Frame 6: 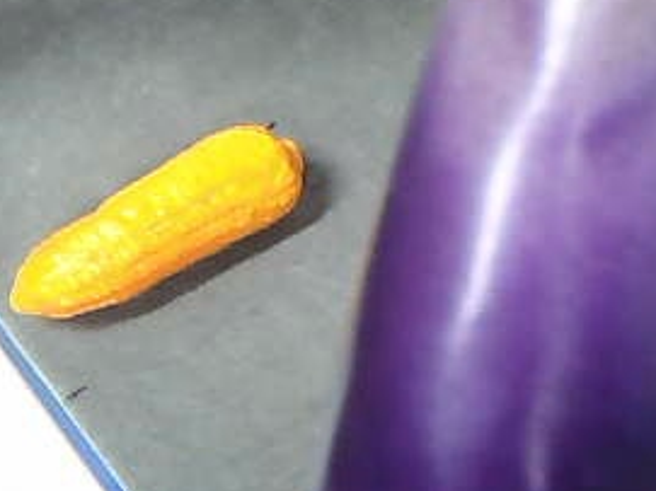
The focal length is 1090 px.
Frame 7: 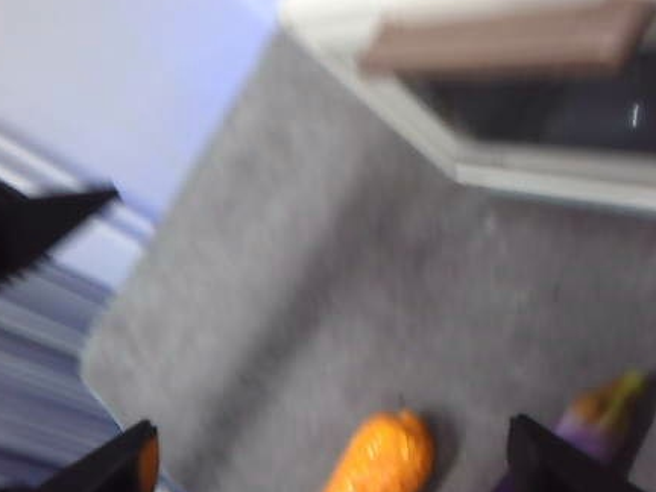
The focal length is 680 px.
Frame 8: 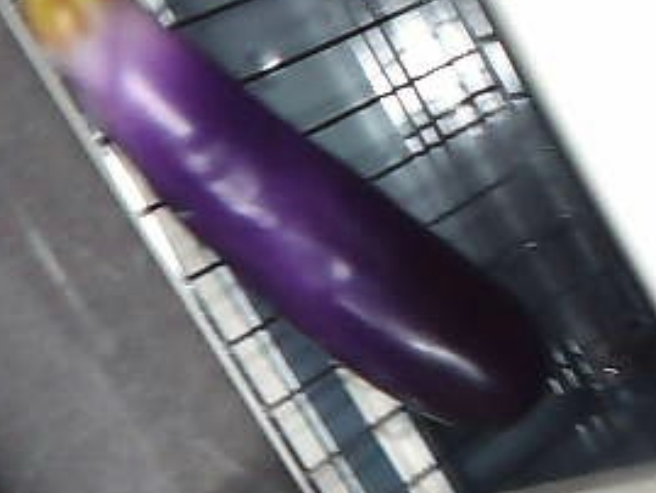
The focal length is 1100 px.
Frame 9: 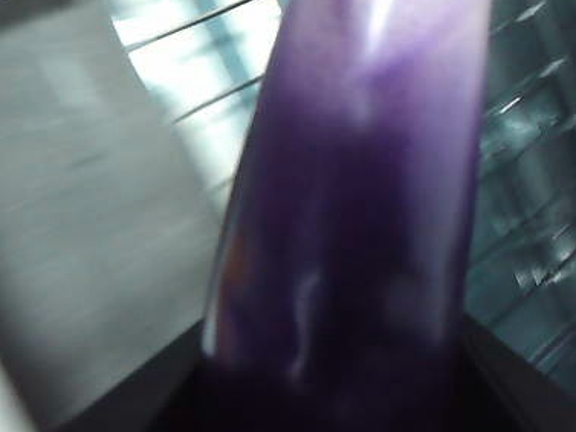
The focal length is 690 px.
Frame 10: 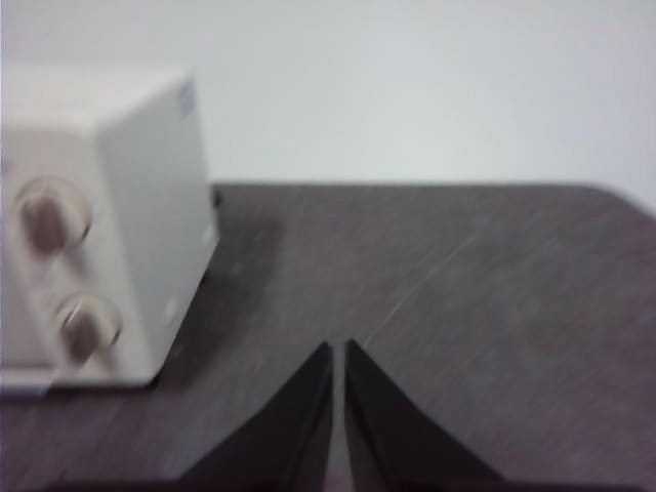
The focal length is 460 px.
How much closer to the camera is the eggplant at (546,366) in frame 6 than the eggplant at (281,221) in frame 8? 23.1 cm
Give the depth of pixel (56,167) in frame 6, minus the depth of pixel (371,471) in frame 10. 47.4 cm
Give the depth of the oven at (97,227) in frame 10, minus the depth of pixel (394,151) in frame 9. 16.6 cm
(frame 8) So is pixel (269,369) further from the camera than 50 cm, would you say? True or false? false
